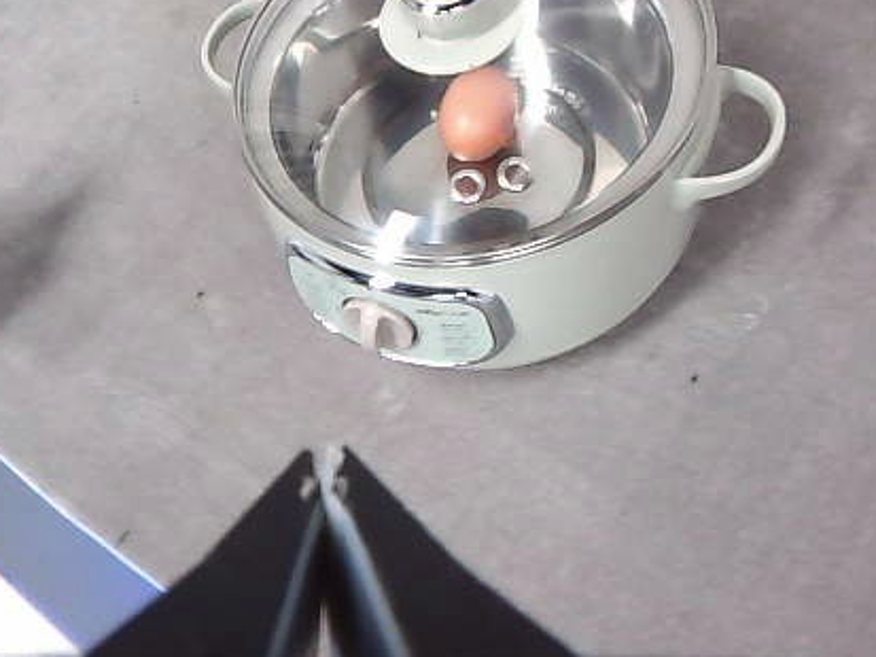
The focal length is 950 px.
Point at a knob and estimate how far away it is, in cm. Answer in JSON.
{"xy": [378, 325], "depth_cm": 46.9}
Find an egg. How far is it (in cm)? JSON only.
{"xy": [476, 113], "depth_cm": 52.2}
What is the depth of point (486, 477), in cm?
51.9
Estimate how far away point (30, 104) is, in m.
0.734
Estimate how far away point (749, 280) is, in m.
0.537
